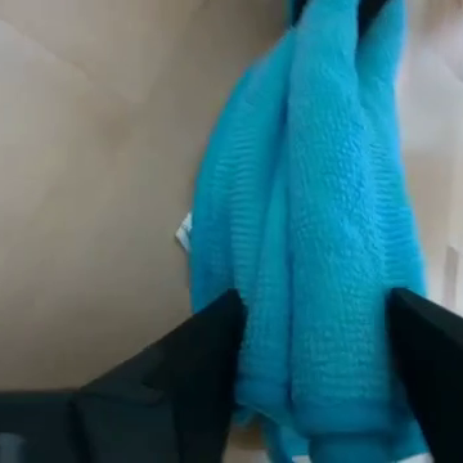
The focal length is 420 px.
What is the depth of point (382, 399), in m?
0.09
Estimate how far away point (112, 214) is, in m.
0.10
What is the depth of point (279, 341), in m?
0.09
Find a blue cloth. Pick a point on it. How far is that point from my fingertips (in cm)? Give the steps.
Where the fingertips would meet: pixel (313, 308), depth ≈ 11.0 cm
Blue cloth: pixel (304, 233), depth ≈ 9.5 cm
Ahead = object depth - fingertip depth = 9.5 - 11.0 = -1.5 cm
Right of the fingertips ≈ -0.3 cm
Down from the fingertips ≈ -2.0 cm
Straight-line distance = √(ahead² + right² + down²) = √((-1.5)² + (-0.3)² + (-2.0)²) = 2.5 cm
